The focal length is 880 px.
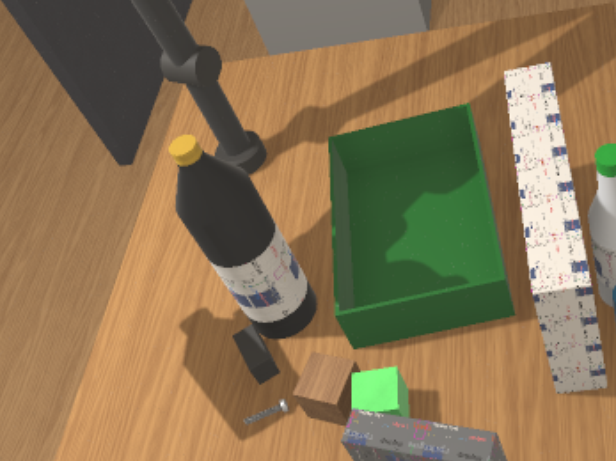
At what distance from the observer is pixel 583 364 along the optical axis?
89.5 cm

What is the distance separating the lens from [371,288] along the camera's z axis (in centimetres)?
111.6

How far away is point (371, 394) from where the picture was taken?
963mm

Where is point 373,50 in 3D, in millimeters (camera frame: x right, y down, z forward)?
(107, -295, 1422)

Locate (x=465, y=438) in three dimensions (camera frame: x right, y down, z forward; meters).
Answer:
(0.155, 0.204, 0.856)

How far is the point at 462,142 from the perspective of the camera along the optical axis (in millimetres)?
1215

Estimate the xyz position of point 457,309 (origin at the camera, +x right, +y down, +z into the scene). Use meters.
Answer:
(0.173, 0.092, 1.012)

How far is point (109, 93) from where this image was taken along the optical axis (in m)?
2.666

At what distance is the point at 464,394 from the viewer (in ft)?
3.226

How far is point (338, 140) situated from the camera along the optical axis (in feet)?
3.973

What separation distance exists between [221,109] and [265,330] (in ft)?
1.099

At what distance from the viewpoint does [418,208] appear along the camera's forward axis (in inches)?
46.22

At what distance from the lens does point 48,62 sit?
2.461 meters
